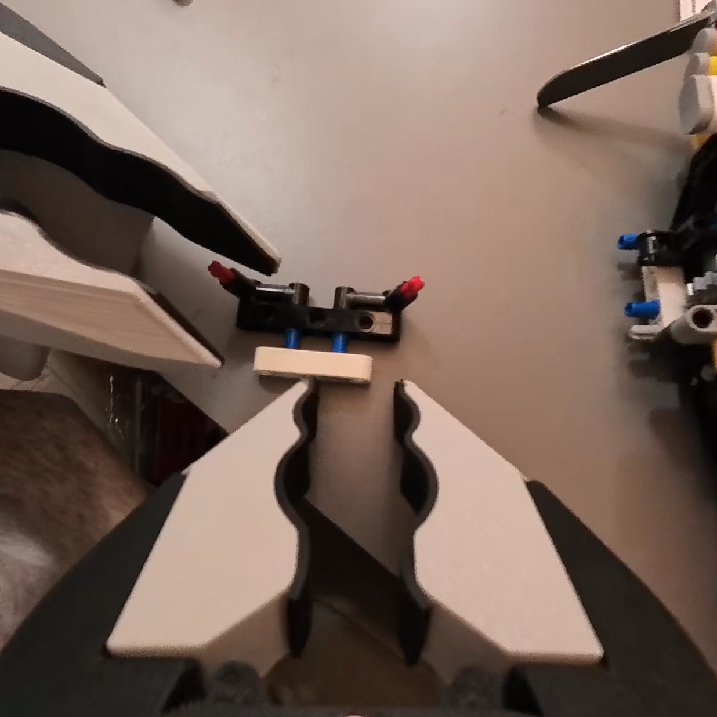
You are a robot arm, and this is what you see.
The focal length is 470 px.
Q: Is distance camera to the grey counter at pixel <404, 109> smaller than 10 centimeters?
A: No.
Q: Is the black sub-assembly at pixel <320, 311> less than 30 centimeters out from the lens?
A: Yes.
Q: How far away does the small white beam at pixel <314, 366> sit from the point where this was shot? I need it in cm.
A: 15 centimeters.
